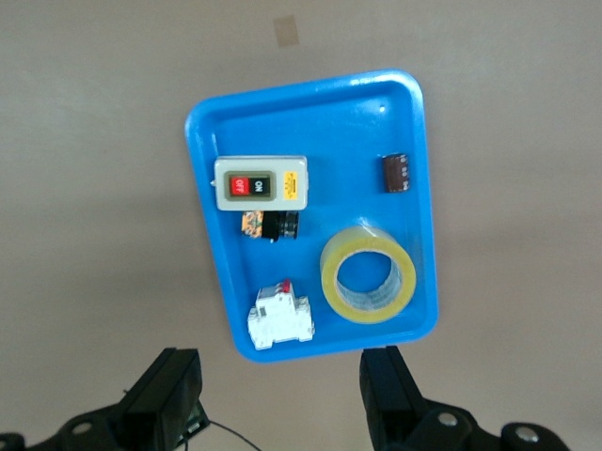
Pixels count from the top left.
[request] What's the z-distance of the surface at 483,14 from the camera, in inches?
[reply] About 15.7 in
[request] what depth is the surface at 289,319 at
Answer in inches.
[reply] About 17.8 in
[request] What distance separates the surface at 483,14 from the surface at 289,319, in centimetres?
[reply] About 41.5 cm
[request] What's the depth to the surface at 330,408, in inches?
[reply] About 21.0 in
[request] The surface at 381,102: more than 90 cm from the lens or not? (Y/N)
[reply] N
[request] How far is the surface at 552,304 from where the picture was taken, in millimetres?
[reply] About 496 mm
